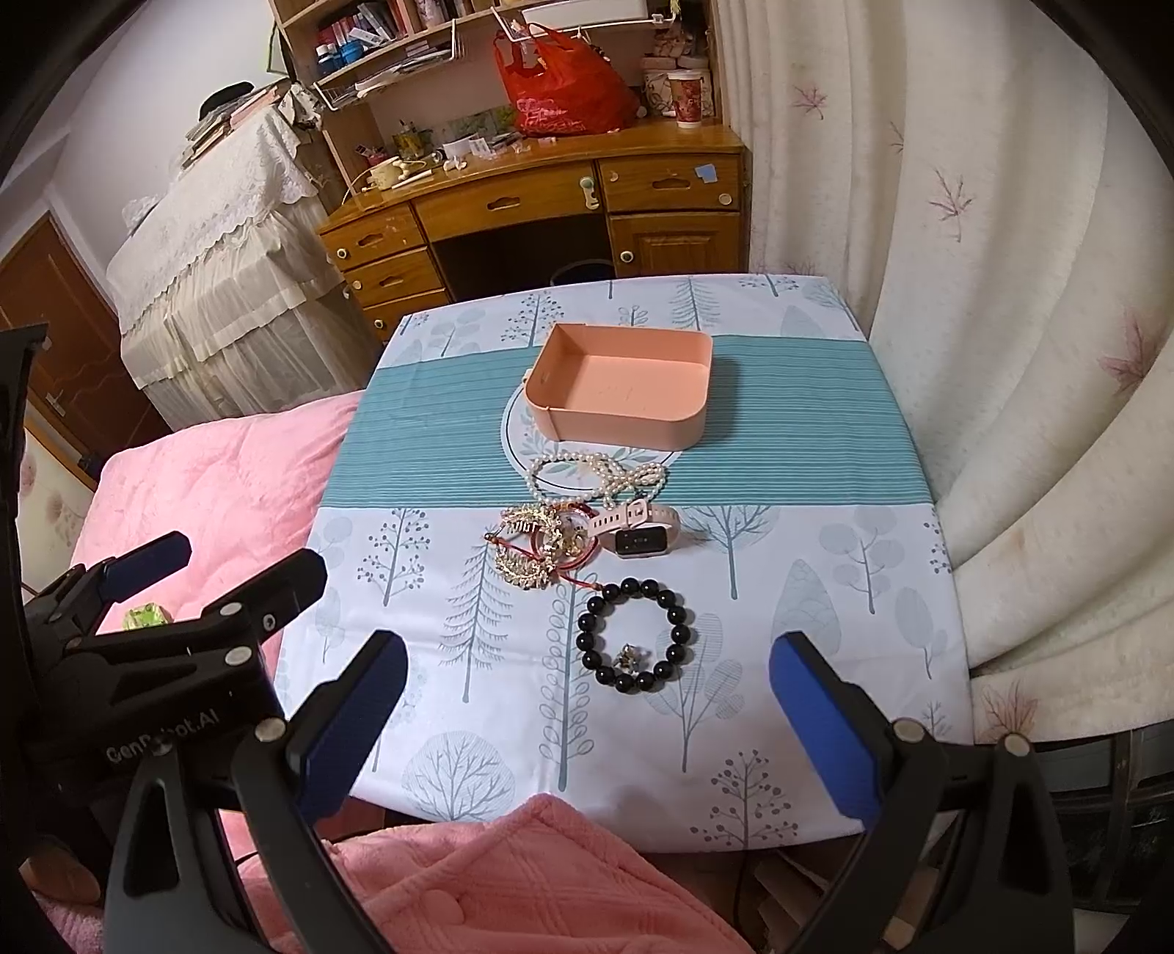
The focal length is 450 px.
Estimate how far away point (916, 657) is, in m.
0.277
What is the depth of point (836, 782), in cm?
7.0
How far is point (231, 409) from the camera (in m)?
1.429
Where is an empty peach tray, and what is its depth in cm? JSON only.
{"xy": [624, 397], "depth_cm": 45.9}
